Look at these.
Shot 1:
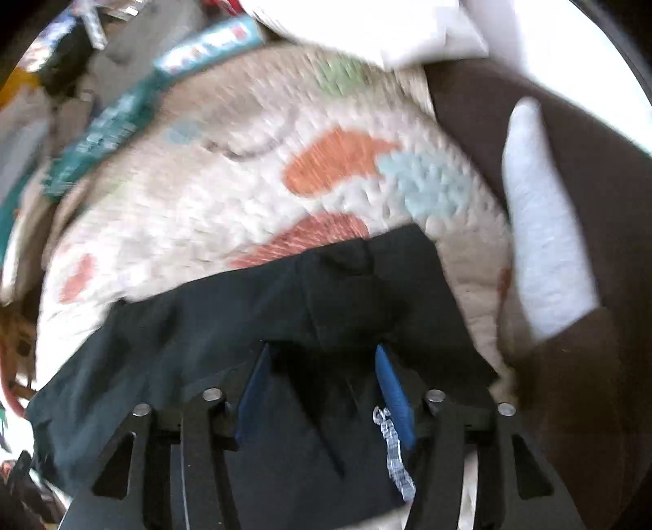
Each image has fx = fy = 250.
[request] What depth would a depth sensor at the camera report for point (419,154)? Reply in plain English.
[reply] Point (419,154) appears at a camera distance of 22.0 cm.
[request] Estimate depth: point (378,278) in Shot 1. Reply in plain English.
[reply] In camera coordinates, point (378,278) in Shot 1 has a depth of 15.4 cm.
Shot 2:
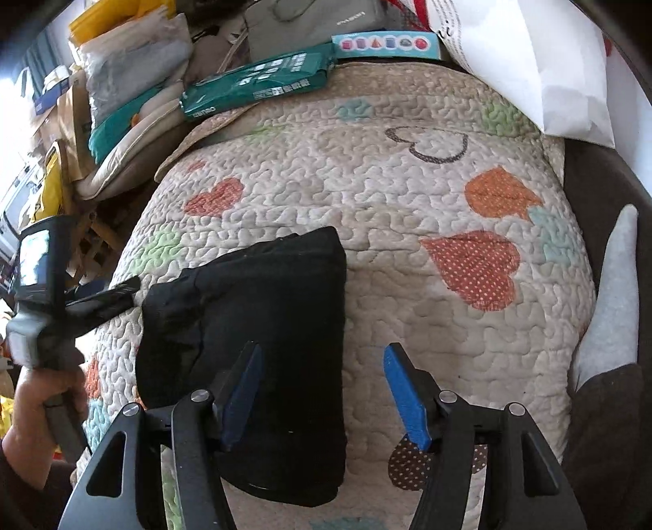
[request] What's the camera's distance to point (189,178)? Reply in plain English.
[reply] Point (189,178) appears at a camera distance of 35.4 cm.
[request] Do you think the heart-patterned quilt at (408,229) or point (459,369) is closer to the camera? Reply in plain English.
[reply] Of point (459,369) and the heart-patterned quilt at (408,229), the one nearer the lens is point (459,369).
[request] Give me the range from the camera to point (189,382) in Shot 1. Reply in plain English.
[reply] The camera sees point (189,382) in Shot 1 at a depth of 14.3 cm.
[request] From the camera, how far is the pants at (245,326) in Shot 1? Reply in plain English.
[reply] The distance between the lens and the pants at (245,326) in Shot 1 is 14.9 cm.
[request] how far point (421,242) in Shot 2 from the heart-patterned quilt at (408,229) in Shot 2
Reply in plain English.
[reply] The 3D distance between point (421,242) in Shot 2 and the heart-patterned quilt at (408,229) in Shot 2 comes to 2.0 cm.
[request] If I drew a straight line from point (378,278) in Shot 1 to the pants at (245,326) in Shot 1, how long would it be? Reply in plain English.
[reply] Point (378,278) in Shot 1 and the pants at (245,326) in Shot 1 sit about 8.8 cm from each other.
